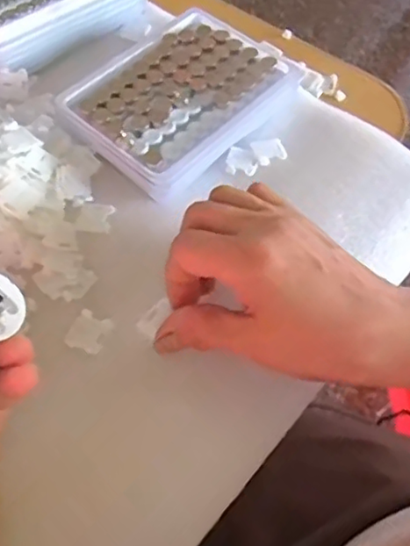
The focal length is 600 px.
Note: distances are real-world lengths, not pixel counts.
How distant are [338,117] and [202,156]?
0.350 ft

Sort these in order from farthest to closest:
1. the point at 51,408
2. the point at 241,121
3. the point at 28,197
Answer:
the point at 241,121 > the point at 28,197 > the point at 51,408

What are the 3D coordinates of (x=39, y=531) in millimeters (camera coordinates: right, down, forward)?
(-75, 117, 281)

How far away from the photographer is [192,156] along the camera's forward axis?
0.353 metres

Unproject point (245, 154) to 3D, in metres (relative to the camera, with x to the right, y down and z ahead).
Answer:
(0.026, -0.076, 0.380)

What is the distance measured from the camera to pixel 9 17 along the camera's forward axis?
39.4cm

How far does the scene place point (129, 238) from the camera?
34.8cm

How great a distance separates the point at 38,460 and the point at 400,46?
1585 millimetres

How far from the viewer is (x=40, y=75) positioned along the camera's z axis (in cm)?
41.9

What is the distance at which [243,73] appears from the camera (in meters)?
0.380

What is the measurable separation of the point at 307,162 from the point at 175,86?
0.098 meters

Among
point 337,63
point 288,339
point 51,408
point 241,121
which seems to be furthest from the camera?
point 337,63

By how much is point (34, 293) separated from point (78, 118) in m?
0.112

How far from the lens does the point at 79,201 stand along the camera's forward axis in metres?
0.358

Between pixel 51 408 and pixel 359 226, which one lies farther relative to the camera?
pixel 359 226

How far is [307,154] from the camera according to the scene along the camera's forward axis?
38.1 centimetres

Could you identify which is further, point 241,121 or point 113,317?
point 241,121

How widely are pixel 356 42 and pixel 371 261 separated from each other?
1.412m

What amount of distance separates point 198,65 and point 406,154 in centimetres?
14.7

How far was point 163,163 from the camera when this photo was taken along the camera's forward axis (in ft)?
1.132

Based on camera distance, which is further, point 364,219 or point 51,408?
point 364,219

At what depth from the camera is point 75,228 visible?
34.9 cm

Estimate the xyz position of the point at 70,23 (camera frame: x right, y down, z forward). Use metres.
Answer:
(-0.095, -0.176, 0.410)
